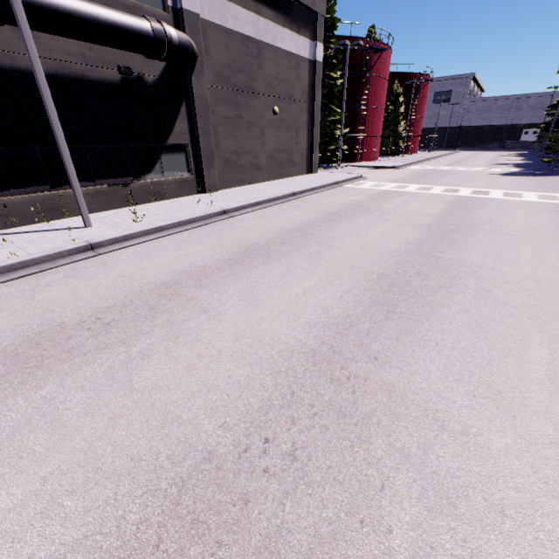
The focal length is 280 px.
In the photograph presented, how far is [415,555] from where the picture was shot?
6.66ft

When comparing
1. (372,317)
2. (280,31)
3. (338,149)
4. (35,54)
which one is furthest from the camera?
(338,149)

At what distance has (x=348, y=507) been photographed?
2.30m

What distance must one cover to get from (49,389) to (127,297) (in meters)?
2.29

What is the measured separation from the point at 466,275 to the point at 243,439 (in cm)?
582

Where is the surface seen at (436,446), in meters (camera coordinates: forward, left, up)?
(2.74, -1.54, -1.64)

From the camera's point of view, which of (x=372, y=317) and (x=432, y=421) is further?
(x=372, y=317)

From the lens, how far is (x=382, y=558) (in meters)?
2.02

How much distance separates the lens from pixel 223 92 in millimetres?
14422

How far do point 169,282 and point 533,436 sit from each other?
611 centimetres

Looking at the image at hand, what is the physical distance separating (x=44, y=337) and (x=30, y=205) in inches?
306

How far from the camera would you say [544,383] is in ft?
11.2

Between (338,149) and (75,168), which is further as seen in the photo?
(338,149)

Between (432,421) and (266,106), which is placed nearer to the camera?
(432,421)

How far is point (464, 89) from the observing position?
66188 mm

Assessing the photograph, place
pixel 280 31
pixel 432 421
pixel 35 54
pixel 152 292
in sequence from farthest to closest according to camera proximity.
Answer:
pixel 280 31
pixel 35 54
pixel 152 292
pixel 432 421

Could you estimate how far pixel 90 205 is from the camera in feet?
35.9

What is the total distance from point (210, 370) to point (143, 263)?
4.51 metres

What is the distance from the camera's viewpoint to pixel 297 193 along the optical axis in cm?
1518

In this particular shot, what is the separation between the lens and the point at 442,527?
7.13 ft

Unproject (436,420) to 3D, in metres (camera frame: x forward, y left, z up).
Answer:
(3.00, -1.68, -1.51)

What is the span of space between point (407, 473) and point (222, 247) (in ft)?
22.1

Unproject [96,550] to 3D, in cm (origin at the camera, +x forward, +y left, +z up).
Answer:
(208, 136, -202)
